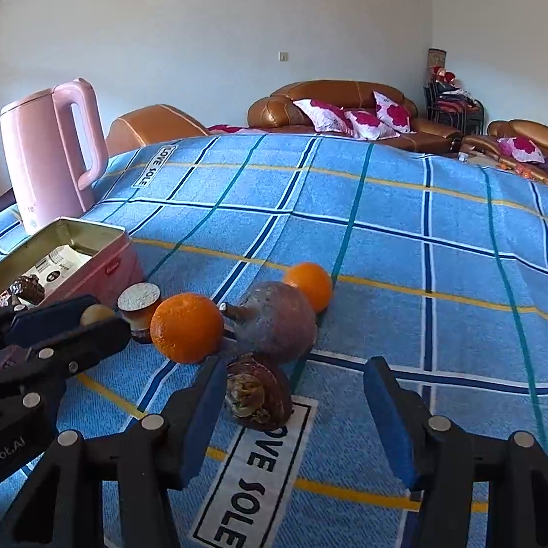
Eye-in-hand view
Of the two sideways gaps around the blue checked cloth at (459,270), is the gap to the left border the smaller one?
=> No
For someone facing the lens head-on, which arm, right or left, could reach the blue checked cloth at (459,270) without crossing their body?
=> Left
